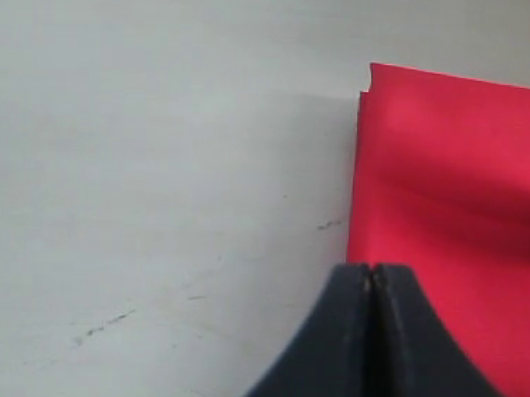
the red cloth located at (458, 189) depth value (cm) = 39.9
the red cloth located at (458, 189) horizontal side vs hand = right
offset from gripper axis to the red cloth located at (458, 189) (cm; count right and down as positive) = 4.9, 10.0
